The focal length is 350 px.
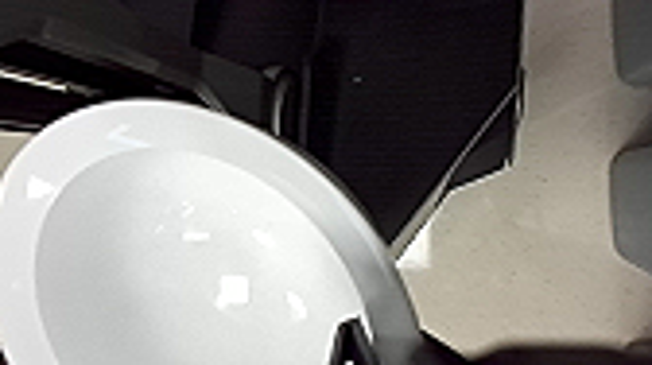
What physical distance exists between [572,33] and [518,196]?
29.9 centimetres

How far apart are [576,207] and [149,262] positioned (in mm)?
696

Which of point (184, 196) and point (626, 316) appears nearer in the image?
point (184, 196)

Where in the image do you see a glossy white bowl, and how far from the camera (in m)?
[195, 254], 0.161 m

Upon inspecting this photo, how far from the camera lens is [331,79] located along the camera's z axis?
41.0 centimetres

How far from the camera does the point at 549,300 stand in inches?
24.97

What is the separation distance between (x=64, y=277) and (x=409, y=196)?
0.30m

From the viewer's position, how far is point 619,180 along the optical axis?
566mm

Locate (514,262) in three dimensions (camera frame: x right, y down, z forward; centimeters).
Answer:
(35.0, 14.8, 65.0)

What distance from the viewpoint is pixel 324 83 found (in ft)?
1.35

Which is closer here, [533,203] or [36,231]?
[36,231]

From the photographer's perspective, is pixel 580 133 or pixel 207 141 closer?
pixel 207 141

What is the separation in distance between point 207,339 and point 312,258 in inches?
2.71

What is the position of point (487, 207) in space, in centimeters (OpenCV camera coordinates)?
(30.5, 4.8, 66.1)

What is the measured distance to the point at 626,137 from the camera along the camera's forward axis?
596mm

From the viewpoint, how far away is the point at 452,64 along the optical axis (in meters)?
0.38

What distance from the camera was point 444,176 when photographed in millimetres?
366

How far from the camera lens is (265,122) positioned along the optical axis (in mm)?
327
